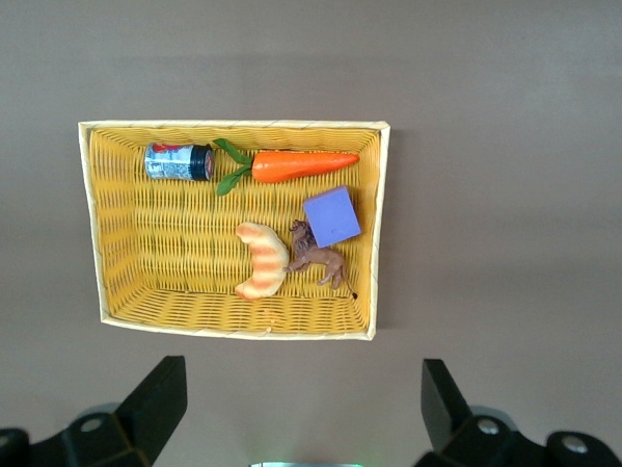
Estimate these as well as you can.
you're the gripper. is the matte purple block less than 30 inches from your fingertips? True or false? True
